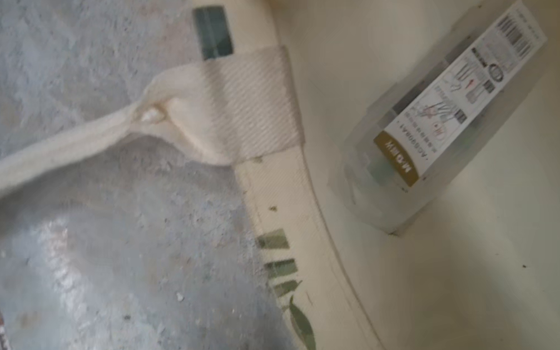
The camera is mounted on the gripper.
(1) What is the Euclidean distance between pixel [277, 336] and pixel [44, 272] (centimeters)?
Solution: 9.4
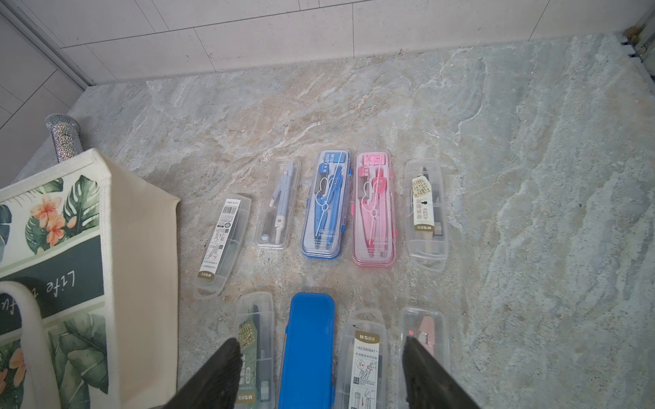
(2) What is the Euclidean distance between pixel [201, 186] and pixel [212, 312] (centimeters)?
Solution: 19.3
